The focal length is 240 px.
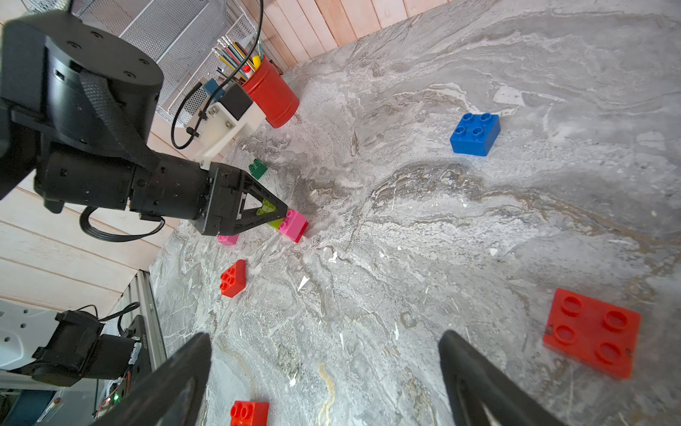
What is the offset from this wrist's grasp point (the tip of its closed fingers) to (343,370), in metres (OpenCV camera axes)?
(0.014, 0.087, 0.123)

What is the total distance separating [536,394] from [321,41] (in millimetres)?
726

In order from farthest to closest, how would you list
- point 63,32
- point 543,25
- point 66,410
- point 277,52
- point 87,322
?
1. point 277,52
2. point 66,410
3. point 87,322
4. point 543,25
5. point 63,32

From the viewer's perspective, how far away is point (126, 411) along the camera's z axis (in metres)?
0.060

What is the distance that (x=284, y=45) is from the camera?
0.719 metres

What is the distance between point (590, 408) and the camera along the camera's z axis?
13.1 centimetres

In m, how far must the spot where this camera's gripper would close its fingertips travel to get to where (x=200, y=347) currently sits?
0.048

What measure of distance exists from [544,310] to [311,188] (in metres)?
0.299

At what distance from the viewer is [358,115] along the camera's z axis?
40.5cm

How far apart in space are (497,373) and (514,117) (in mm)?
252

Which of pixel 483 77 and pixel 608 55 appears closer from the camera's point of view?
pixel 608 55

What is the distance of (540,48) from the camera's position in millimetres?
255

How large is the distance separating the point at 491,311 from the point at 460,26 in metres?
0.377

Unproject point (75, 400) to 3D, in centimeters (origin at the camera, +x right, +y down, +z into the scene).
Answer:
(-56.8, 40.4, 53.7)

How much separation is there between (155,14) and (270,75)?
0.315 m

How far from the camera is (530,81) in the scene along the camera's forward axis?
244 mm

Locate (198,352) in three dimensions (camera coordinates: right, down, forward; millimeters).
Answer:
(-46, 48, 86)

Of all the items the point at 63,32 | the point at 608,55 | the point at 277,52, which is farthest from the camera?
the point at 277,52

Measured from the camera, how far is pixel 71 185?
0.586 ft

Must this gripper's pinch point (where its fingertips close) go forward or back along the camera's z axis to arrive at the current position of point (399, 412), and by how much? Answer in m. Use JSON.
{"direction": "forward", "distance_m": 0.084}

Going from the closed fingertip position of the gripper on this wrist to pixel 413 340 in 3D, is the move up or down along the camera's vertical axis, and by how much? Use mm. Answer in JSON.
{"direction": "down", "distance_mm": 50}

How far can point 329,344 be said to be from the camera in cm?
23.9

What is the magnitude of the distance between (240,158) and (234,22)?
38.3 centimetres

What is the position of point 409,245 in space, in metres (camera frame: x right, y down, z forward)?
(0.083, 0.033, 0.238)

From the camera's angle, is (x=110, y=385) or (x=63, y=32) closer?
(x=63, y=32)

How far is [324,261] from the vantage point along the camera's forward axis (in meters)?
0.295

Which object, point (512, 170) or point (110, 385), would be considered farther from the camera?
point (110, 385)
